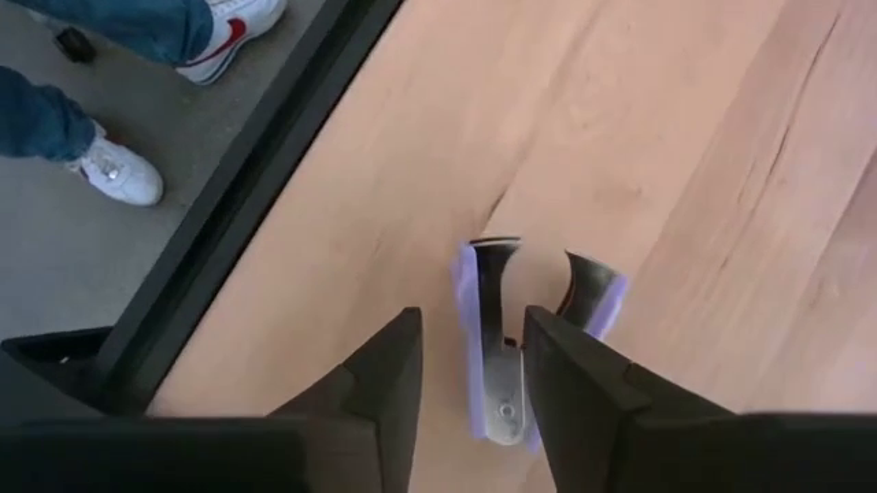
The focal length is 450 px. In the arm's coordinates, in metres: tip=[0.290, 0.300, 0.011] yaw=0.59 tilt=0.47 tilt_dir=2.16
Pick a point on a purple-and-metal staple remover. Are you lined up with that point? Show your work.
Purple-and-metal staple remover: pixel (500, 341)
Spot straight below the gripper: (475, 324)
Gap right in the image ≈ 0.007 m
Gap up in the image ≈ -0.004 m
Image right, in the arm's axes = (cos(yaw), sin(yaw)) = (cos(0.59), sin(0.59)) = (0.831, 0.556)
Image up, in the arm's axes = (-sin(yaw), cos(yaw)) = (-0.556, 0.831)
Move = gap right × image right + gap up × image up = 0.007 × (0.831, 0.556) + (-0.004) × (-0.556, 0.831) = (0.008, 0.001) m
Target = tip + move = (0.290, 0.300) + (0.008, 0.001) = (0.298, 0.301) m
Distance to move = √(0.008² + 0.001²) = 0.008 m
Lined up (within 0.02 m)? 0.008 < 0.02, so yes
